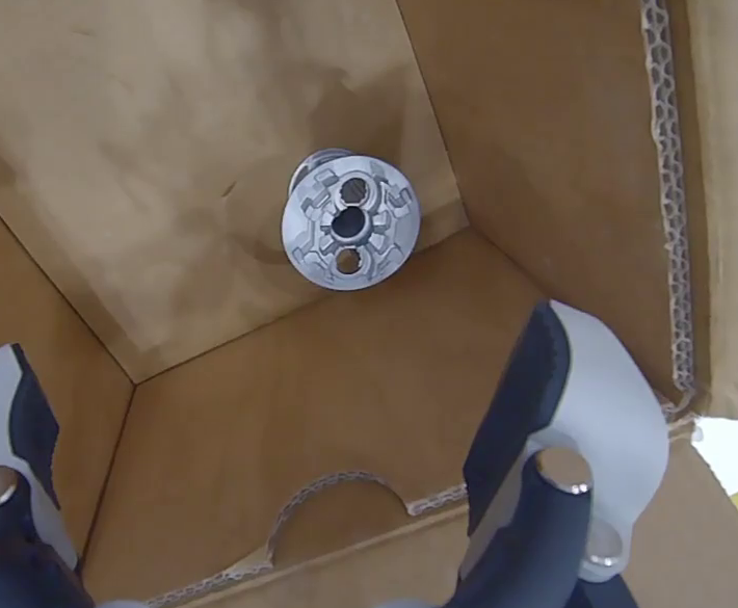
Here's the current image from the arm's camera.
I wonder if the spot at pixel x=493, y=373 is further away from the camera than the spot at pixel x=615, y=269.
yes
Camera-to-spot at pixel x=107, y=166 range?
~0.230 meters
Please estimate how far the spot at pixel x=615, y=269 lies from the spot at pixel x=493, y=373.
~0.062 meters
